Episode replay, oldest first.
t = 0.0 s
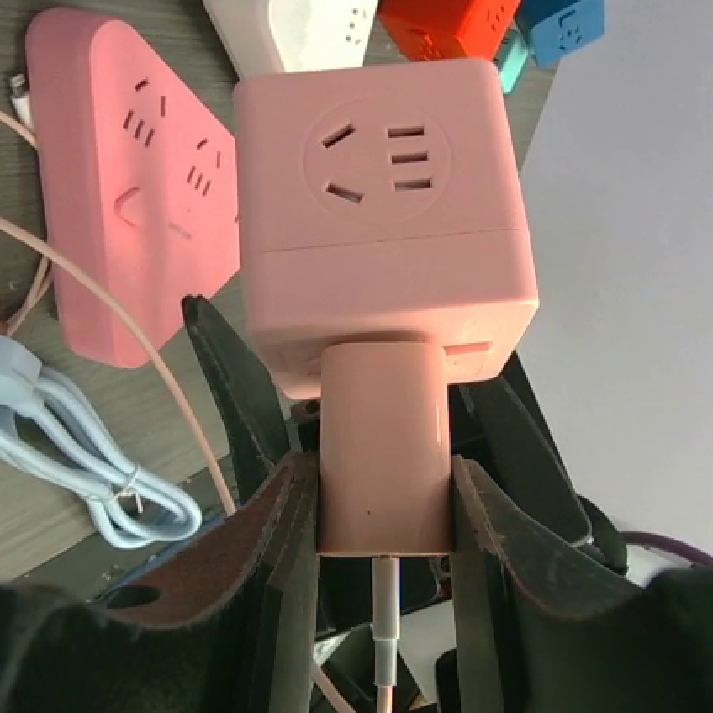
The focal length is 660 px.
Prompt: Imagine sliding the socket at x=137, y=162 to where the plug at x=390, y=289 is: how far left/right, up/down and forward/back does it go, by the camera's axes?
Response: 9.9 cm right, 6.4 cm down and 12.7 cm back

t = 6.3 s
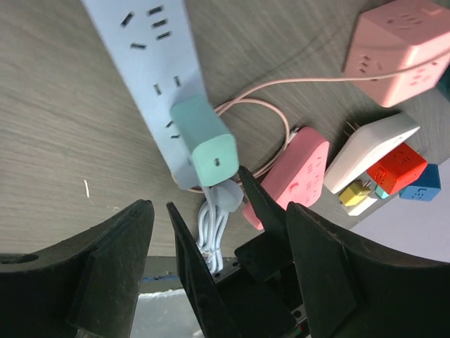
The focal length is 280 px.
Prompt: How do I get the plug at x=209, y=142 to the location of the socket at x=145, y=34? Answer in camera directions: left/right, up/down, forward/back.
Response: 3.1 cm left, 5.3 cm up and 1.6 cm back

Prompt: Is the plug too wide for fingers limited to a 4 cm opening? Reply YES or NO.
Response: NO

